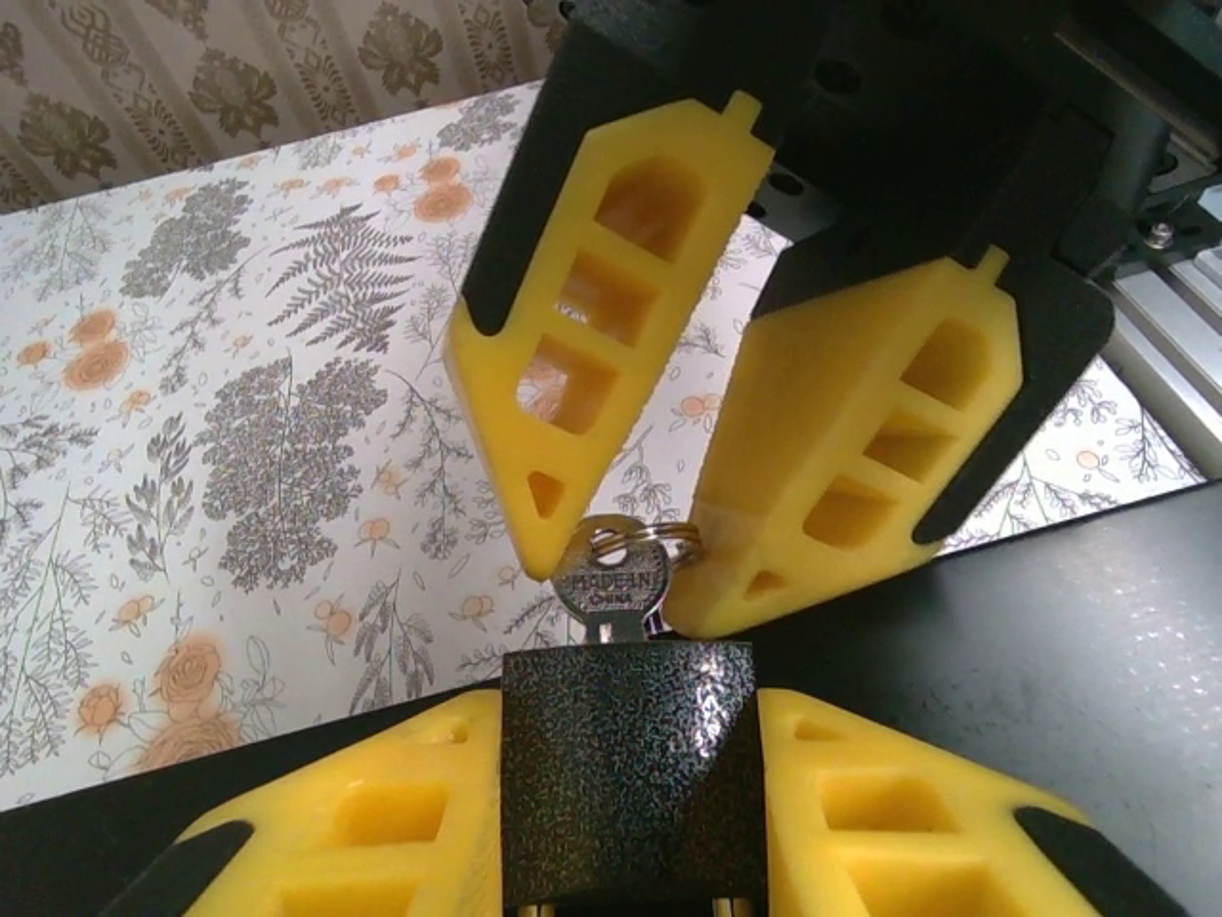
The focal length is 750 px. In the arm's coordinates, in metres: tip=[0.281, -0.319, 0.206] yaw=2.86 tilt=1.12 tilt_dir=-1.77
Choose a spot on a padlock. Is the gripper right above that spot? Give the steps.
Padlock: pixel (629, 765)
Spot straight below the gripper: (631, 732)
Error right in the image ≈ 0.001 m
Error up in the image ≈ -0.006 m
Image right, in the arm's axes = (cos(yaw), sin(yaw)) = (cos(2.86), sin(2.86)) = (-0.961, 0.278)
Image up, in the arm's axes = (-sin(yaw), cos(yaw)) = (-0.278, -0.961)
Move = error right × image right + error up × image up = 0.001 × (-0.961, 0.278) + (-0.006) × (-0.278, -0.961) = (0.001, 0.006) m
Goal = tip + move = (0.281, -0.319) + (0.001, 0.006) = (0.282, -0.313) m
Length of the move = √(0.001² + 0.006²) = 0.006 m
Lined up (within 0.02 m)? 0.006 < 0.02, so yes
